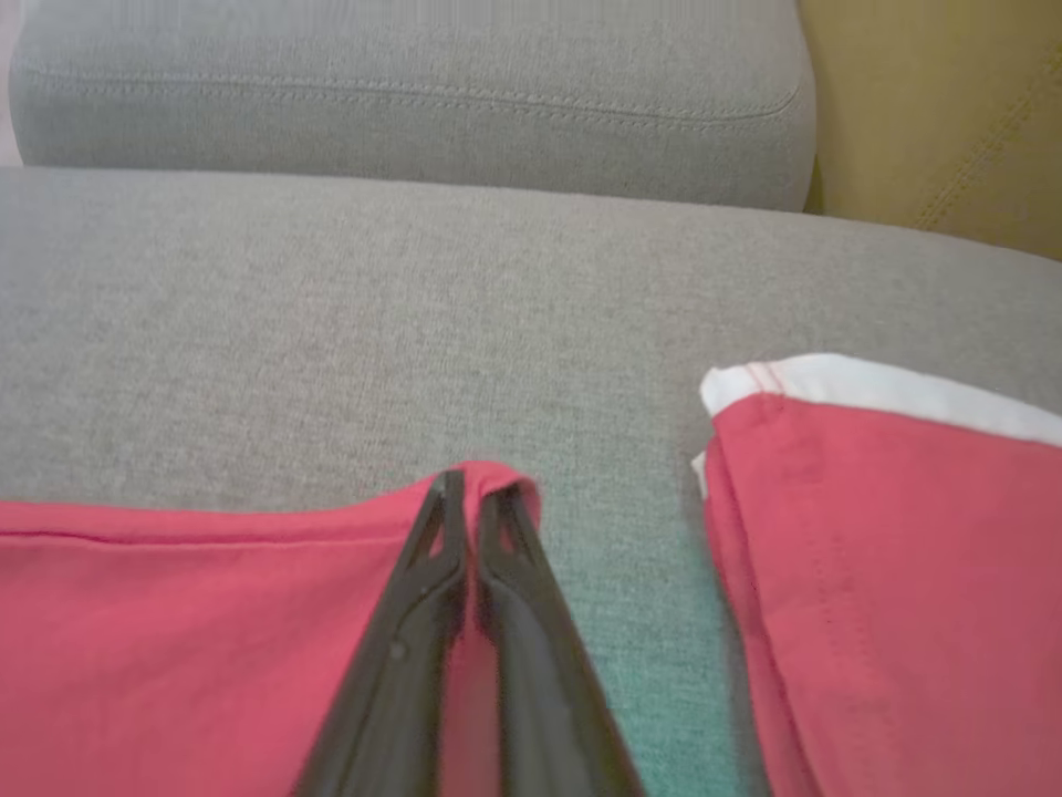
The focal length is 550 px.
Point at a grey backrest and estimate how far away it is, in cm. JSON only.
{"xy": [420, 99], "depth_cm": 30.7}
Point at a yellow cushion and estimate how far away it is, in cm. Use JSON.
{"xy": [1006, 112], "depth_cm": 26.0}
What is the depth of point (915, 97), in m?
0.300
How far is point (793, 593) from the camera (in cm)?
10.8
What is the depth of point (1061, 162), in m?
0.256
